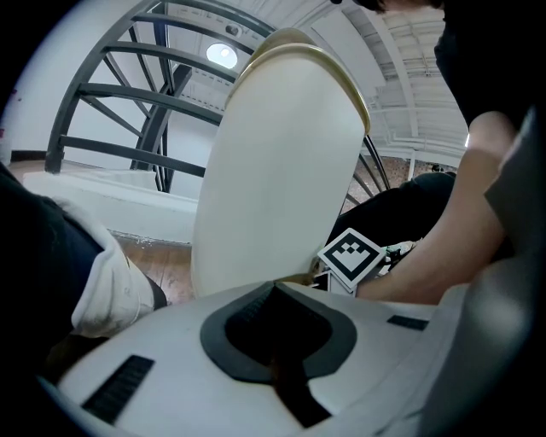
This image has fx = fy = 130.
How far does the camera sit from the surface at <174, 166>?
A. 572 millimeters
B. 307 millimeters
B
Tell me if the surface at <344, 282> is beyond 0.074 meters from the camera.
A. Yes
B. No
A
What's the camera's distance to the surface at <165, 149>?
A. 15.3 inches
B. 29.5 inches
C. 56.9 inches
C
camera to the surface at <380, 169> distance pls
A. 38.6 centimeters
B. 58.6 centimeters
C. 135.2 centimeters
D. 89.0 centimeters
C
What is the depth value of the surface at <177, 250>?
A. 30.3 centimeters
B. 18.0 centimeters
A
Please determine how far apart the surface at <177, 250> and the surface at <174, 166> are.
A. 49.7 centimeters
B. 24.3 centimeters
B
